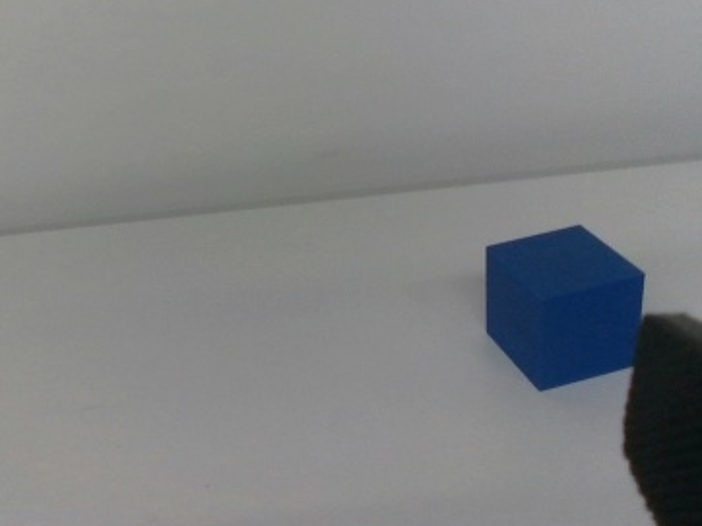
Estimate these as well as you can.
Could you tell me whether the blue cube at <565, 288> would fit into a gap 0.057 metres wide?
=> nope
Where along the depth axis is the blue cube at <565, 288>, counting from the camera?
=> 0.388 metres
